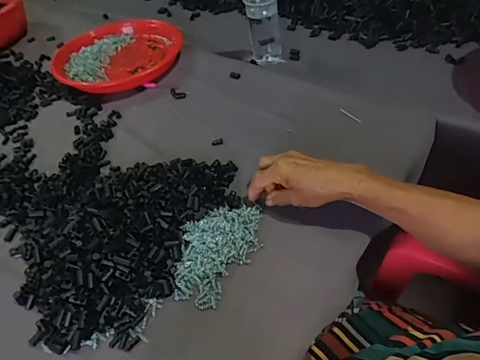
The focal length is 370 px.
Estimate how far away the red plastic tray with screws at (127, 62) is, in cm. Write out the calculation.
Opposite edges: (50, 64), (182, 47)
Physical size ≈ 26.3 cm
Apparent size = √((182 − 50)² + (64 − 47)²) = 133 px
Distance from the camera = focal length × physical size / apparent size = 370 × 26.3 / 133 = 73.2 cm
